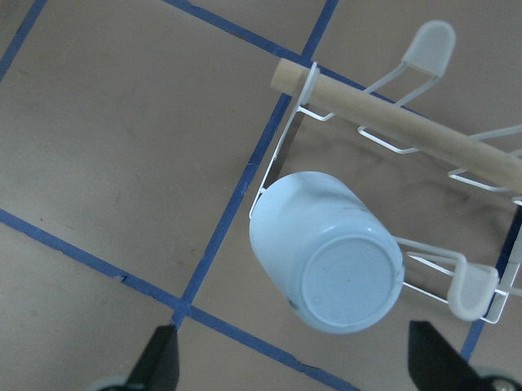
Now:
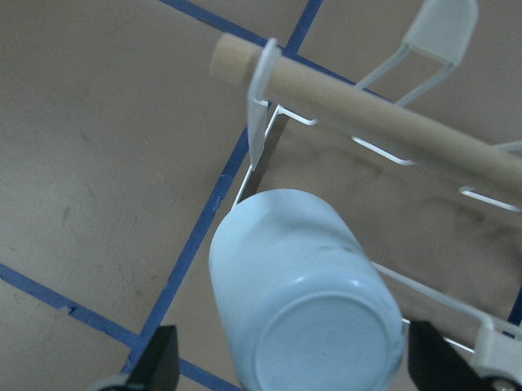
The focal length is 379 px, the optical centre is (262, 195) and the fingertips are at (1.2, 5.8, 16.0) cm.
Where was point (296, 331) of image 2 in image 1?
[330, 263]
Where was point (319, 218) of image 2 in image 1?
[339, 190]
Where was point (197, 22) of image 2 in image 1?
[226, 34]
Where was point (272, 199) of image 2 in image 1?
[301, 178]
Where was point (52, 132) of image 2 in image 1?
[104, 128]
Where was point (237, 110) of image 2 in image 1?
[261, 108]
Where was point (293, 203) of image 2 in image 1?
[318, 180]
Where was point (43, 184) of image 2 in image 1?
[97, 173]
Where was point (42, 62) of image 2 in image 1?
[94, 68]
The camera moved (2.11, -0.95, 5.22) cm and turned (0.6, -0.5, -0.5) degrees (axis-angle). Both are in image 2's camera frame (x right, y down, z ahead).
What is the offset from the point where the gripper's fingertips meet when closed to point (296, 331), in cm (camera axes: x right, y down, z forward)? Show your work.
Same point in image 1: (330, 263)
Lens distortion: small
With the camera's turn undone = (330, 263) rotated by (-0.6, 0.5, 0.5) degrees = (333, 268)
Parallax in y = 268 - 331 = -63 px
Pixels from centre = 268 - 195 = 73 px
Depth = (focal length * move down - pixels from centre * move ahead) / parallax = (379 * (-0.95) - 73 * 5.22) / (-63) = (-360.05 - 381.06) / (-63) = -741.11 / (-63) = 11.8 cm
Right of the camera = (x - centre x) * depth / focal length = (296 - 262) * 11.8 / 379 = 1.1 cm
Down from the camera = (y - centre y) * depth / focal length = (331 - 195) * 11.8 / 379 = 4.2 cm
From the fingertips = (right, down, depth) - fingertips = (1.1, 4.2, 11.8) - (1.2, 5.8, 16.0) = (-0.1, -1.6, -4.2) cm
Between the fingers? no
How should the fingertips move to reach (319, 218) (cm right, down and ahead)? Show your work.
Same point in image 1: (339, 190)
Lens distortion: small
With the camera's turn undone = (339, 190) rotated by (-0.6, 0.5, 0.5) degrees = (342, 195)
Parallax in x = 342 - 319 = 23 px
Pixels from centre = 342 - 262 = 80 px
Depth = (focal length * move right - pixels from centre * move ahead) / parallax = (379 * 2.11 - 80 * 5.22) / 23 = (799.69 - 417.6) / 23 = 382.09 / 23 = 16.6 cm
Right of the camera = (x - centre x) * depth / focal length = (319 - 262) * 16.6 / 379 = 2.5 cm
Down from the camera = (y - centre y) * depth / focal length = (218 - 195) * 16.6 / 379 = 1.0 cm
From the fingertips = (right, down, depth) - fingertips = (2.5, 1.0, 16.6) - (1.2, 5.8, 16.0) = (1.3, -4.8, 0.6) cm
Between the fingers? no
